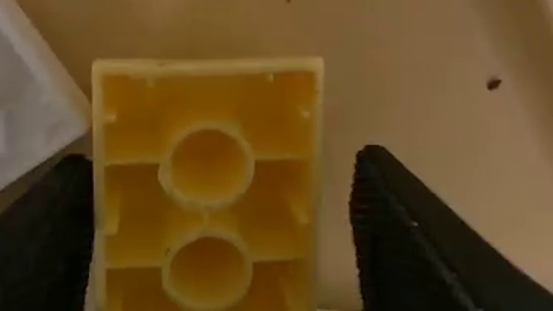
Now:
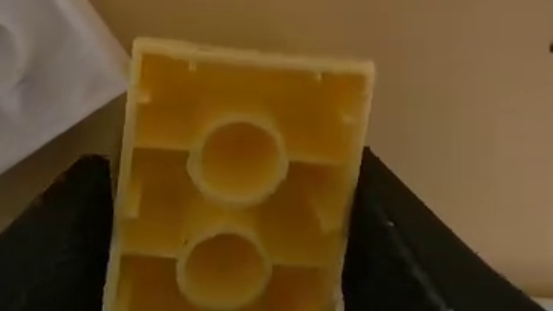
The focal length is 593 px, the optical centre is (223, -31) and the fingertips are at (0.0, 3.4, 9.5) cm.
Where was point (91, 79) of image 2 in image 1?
[52, 123]
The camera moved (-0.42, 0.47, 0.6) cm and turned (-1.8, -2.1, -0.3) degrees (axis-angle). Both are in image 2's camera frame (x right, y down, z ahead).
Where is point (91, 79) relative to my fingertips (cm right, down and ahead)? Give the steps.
Same point in image 1: (52, 123)
Lens distortion: small
Corrected for the turn = (52, 123) rotated by (1.8, 2.1, 0.3) degrees = (76, 101)
Shift in y = 101 - 79 = 22 px
Pixels from centre = 101 - (-31) = 132 px
Depth = (focal length · move down - pixels from centre · move ahead) / shift = (593 · 0.47 - 132 · 0.6) / 22 = (278.71 - 79.2) / 22 = 199.51 / 22 = 9.1 cm
Right of the camera = (x - centre x) · depth / focal length = (91 - 223) · 9.1 / 593 = -2.0 cm
Down from the camera = (y - centre y) · depth / focal length = (79 - (-31)) · 9.1 / 593 = 1.7 cm
From the fingertips = (right, down, depth) - fingertips = (-2.0, 1.7, 9.1) - (0.0, 3.4, 9.5) = (-2.0, -1.7, -0.4) cm
Between the fingers? maybe
